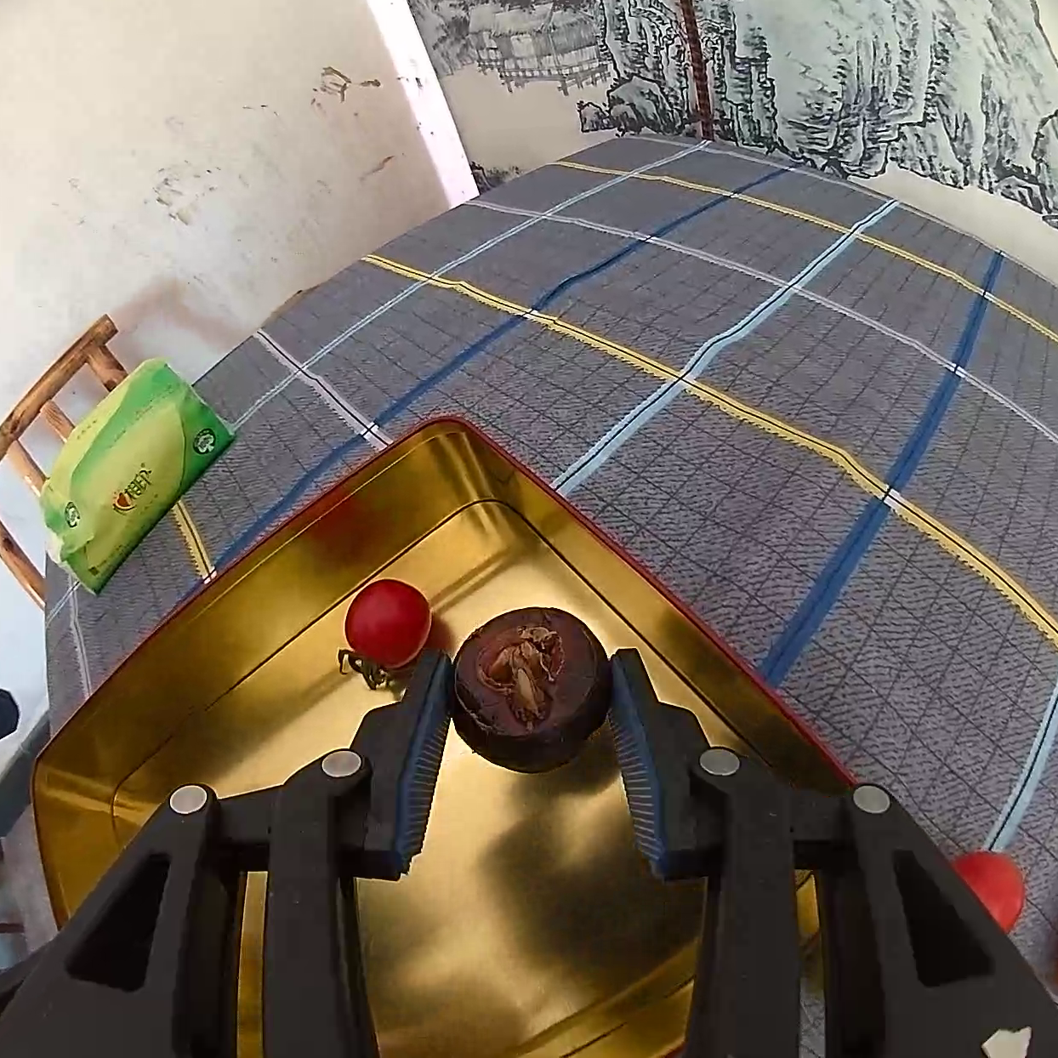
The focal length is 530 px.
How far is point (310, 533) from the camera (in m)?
0.162
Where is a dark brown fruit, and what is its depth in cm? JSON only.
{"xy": [533, 675], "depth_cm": 10.8}
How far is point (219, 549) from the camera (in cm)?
23.0
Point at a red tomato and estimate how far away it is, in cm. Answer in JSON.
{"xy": [387, 626], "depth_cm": 15.7}
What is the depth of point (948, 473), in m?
0.161
